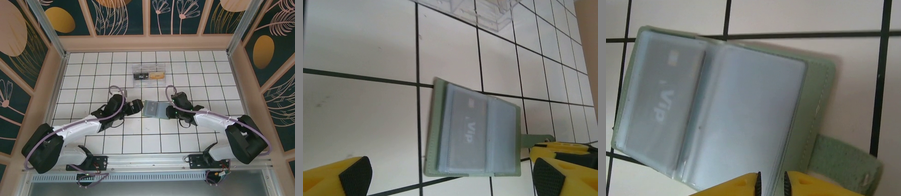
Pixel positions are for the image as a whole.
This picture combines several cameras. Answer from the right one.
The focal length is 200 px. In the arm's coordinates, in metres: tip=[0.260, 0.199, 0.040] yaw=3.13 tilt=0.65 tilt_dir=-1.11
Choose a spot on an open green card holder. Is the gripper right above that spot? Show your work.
Open green card holder: at (733, 101)
Going straight down, the gripper lands at: (786, 172)
Error right in the image ≈ -0.032 m
Error up in the image ≈ 0.043 m
Image right, in the arm's axes = (cos(yaw), sin(yaw)) = (cos(3.13), sin(3.13)) = (-1.000, 0.012)
Image up, in the arm's axes = (-sin(yaw), cos(yaw)) = (-0.012, -1.000)
Move = error right × image right + error up × image up = -0.032 × (-1.000, 0.012) + 0.043 × (-0.012, -1.000) = (0.031, -0.043) m
New position = tip + move = (0.260, 0.199) + (0.031, -0.043) = (0.291, 0.156) m
Length of the move = √(0.031² + (-0.043)²) = 0.053 m
Lined up (within 0.02 m)? 0.053 ≥ 0.02, so no
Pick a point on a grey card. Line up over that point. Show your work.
Grey card: at (659, 106)
Going straight down, the gripper lands at: (786, 172)
Error right in the image ≈ -0.093 m
Error up in the image ≈ 0.043 m
Image right, in the arm's axes = (cos(yaw), sin(yaw)) = (cos(3.13), sin(3.13)) = (-1.000, 0.012)
Image up, in the arm's axes = (-sin(yaw), cos(yaw)) = (-0.012, -1.000)
Move = error right × image right + error up × image up = -0.093 × (-1.000, 0.012) + 0.043 × (-0.012, -1.000) = (0.092, -0.044) m
New position = tip + move = (0.260, 0.199) + (0.092, -0.044) = (0.352, 0.155) m
Length of the move = √(0.092² + (-0.044)²) = 0.102 m
Lined up to begin with (within 0.02 m)? 0.102 ≥ 0.02, so no
